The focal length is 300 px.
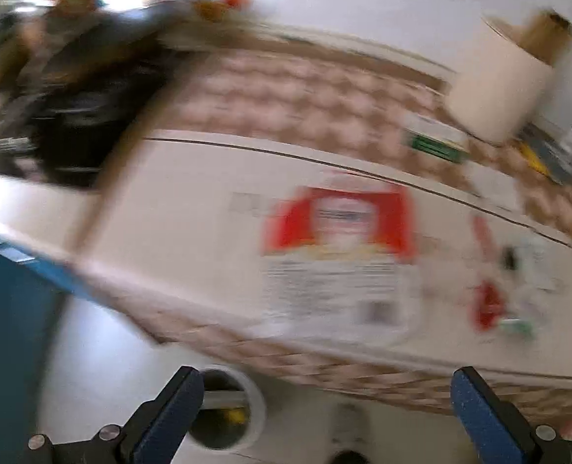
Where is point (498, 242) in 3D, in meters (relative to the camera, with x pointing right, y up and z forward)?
(0.292, -0.004, 0.343)

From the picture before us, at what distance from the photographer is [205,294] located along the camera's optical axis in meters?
0.30

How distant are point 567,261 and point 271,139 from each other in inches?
20.46

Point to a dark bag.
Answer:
(77, 109)

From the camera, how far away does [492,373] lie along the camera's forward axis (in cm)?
25.7

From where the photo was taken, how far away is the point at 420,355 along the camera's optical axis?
0.877 feet

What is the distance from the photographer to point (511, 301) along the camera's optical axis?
299 millimetres

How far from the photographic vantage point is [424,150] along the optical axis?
421mm

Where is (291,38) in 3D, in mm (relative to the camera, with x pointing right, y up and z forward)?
(-3, 416, 547)

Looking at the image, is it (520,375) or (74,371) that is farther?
(74,371)

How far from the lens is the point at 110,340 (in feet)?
3.22

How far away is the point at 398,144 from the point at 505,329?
0.30 m

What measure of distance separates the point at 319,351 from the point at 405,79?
21.30 inches

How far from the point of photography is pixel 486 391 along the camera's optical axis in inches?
2.75

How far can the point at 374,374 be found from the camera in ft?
1.03

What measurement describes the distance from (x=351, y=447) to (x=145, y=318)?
32.67 inches

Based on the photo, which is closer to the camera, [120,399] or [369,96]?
[369,96]

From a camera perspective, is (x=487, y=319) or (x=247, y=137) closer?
(x=487, y=319)
